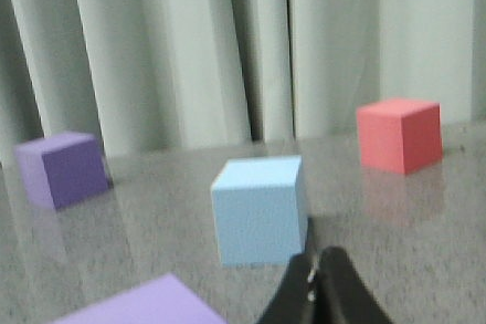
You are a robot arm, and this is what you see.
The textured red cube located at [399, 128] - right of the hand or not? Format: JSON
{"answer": true}
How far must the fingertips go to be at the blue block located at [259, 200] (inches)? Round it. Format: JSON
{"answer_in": 10}
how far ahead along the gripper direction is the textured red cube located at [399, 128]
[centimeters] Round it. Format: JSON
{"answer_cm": 40}
